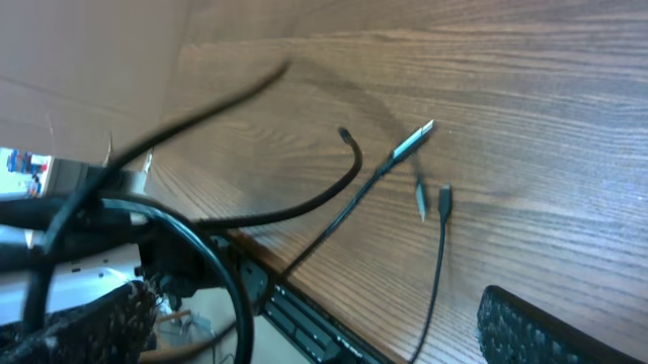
> Which has more distance from the camera: the spot at pixel [467, 67] or the spot at pixel [209, 133]?
the spot at pixel [209, 133]
> Which has more distance from the camera: the spot at pixel [450, 131] or the spot at pixel [606, 253]?
the spot at pixel [450, 131]
> Which has more distance from the camera: the spot at pixel [197, 121] or the spot at pixel [490, 94]?
the spot at pixel [197, 121]
> Give the depth of the spot at pixel [34, 56] relative to the camera.
approx. 72.2 cm
